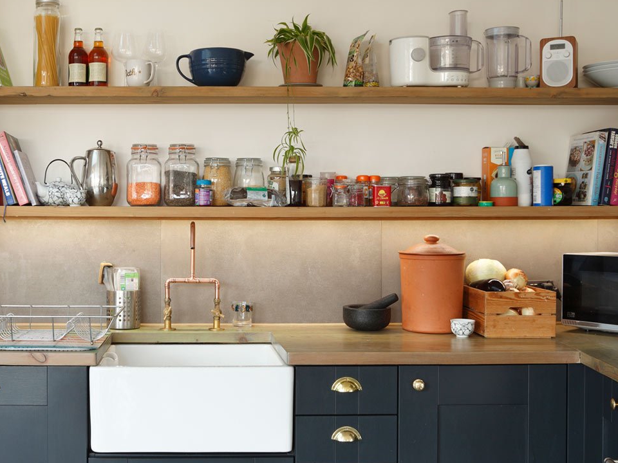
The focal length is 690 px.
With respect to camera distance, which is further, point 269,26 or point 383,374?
point 269,26

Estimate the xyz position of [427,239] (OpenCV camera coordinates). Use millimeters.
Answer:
(451, 31, 2685)

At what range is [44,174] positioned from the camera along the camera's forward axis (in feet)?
9.01

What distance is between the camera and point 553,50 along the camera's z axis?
2.80m

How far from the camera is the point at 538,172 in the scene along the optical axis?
280cm

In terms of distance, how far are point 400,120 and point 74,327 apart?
1556mm

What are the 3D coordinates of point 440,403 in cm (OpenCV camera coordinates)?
(43, 56, 229)

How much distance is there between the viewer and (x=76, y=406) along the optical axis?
2.16 metres

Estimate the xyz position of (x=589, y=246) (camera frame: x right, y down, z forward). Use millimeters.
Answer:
(1173, 64, 3017)

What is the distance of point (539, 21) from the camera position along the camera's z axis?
117 inches

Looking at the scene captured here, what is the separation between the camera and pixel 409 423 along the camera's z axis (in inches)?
89.4

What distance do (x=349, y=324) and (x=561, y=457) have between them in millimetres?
850

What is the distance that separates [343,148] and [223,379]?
1.15m

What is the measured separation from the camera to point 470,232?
9.71 feet

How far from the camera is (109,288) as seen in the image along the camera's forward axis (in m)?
2.69

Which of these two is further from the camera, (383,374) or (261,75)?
(261,75)

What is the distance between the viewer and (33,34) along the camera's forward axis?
2.71 metres

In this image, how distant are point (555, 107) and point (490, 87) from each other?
410mm

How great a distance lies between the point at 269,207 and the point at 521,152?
1051mm

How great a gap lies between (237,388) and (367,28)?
159cm
